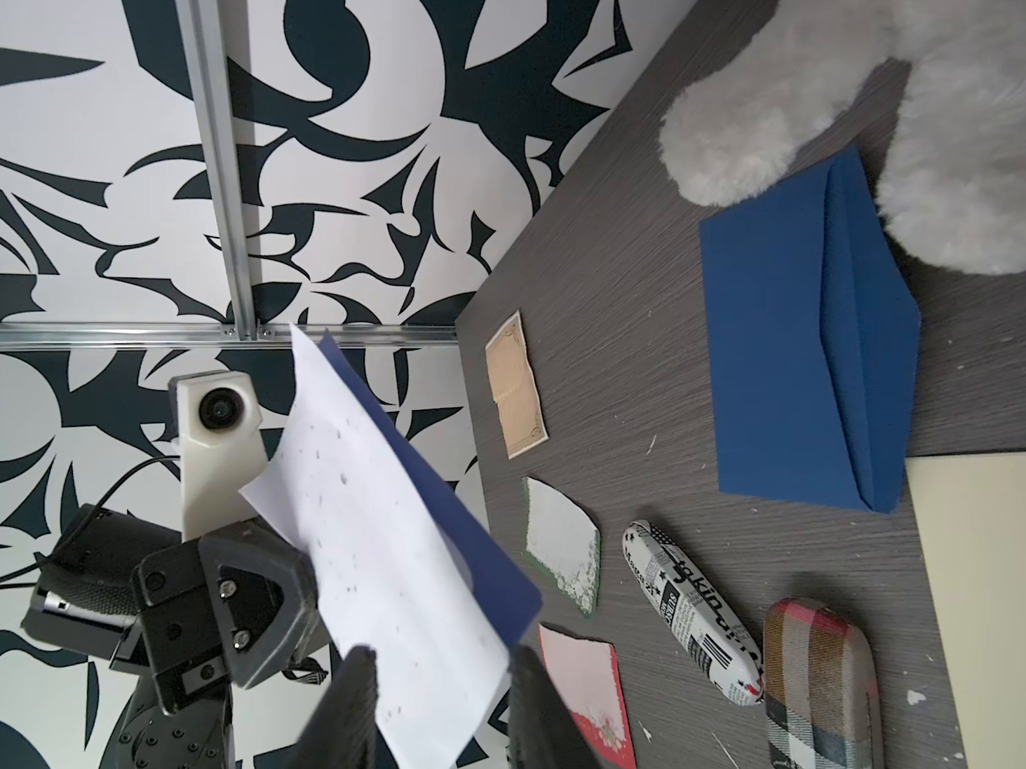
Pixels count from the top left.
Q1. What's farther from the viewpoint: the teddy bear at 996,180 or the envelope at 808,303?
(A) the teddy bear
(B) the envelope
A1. B

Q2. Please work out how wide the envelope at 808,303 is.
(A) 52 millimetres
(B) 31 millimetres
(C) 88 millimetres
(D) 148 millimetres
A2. D

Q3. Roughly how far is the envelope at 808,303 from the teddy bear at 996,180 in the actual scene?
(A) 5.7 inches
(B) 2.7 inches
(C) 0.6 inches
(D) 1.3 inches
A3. A

